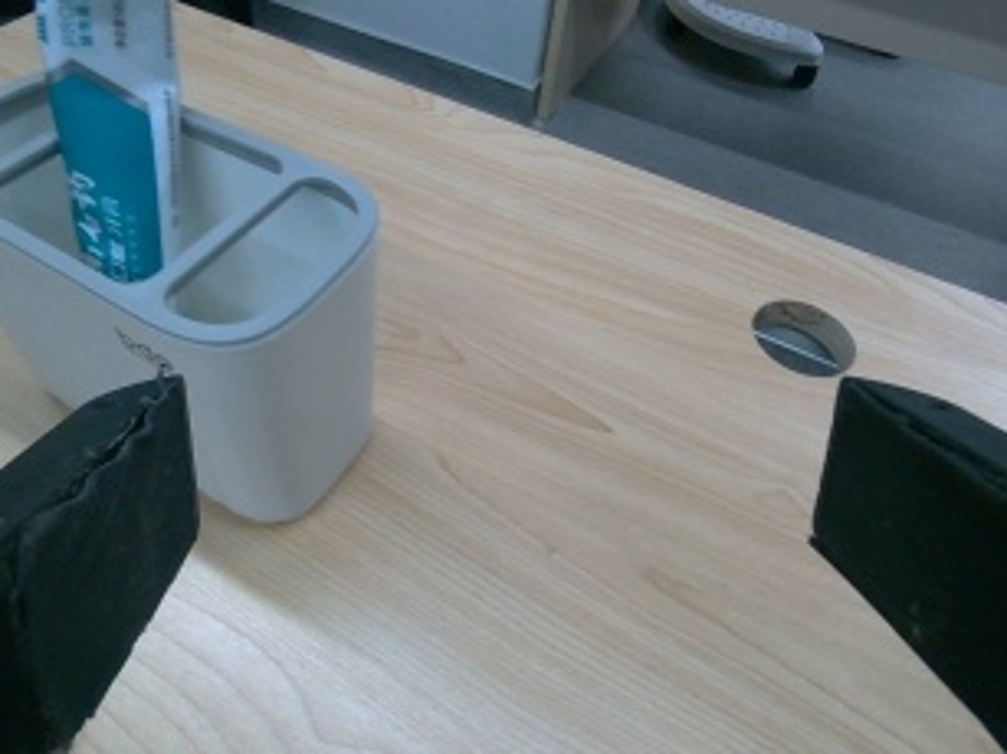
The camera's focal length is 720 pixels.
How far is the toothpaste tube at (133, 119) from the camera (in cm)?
21.2
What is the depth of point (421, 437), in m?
0.297
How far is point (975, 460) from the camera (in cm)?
7.0
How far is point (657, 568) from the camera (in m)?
0.266
